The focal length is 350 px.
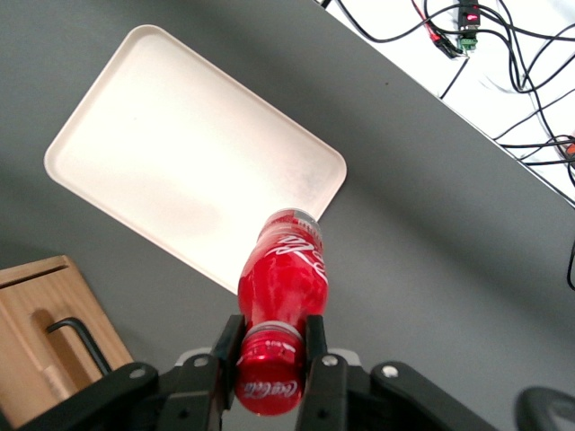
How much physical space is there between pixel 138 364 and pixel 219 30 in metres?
0.53

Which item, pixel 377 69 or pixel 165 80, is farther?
pixel 377 69

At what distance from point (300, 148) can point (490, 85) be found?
37.3cm

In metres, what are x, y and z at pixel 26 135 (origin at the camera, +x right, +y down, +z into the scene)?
(-0.382, -0.116, 0.493)

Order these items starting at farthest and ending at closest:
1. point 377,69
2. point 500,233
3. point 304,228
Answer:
point 500,233 > point 377,69 > point 304,228

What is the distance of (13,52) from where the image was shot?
1.600ft

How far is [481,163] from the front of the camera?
0.58 metres

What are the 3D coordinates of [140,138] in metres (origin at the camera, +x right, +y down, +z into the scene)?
(-0.224, -0.115, 0.511)

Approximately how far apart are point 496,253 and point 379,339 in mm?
251

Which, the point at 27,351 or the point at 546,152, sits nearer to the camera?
the point at 27,351

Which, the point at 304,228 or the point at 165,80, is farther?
the point at 165,80

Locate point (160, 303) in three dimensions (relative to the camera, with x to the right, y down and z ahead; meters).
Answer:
(-0.200, 0.134, 0.526)

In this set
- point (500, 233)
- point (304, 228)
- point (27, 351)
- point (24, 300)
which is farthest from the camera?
point (500, 233)

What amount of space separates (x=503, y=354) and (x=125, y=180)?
691 mm

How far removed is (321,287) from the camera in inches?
6.59

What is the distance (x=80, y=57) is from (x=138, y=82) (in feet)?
0.29

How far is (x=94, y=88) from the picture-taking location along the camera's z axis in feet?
1.65

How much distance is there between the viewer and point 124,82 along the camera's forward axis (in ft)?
1.66

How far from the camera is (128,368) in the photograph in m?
0.10

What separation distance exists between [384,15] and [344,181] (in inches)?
12.26

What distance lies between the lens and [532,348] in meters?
0.61

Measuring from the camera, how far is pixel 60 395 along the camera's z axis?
36.0 centimetres

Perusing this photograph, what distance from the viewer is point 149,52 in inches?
20.04
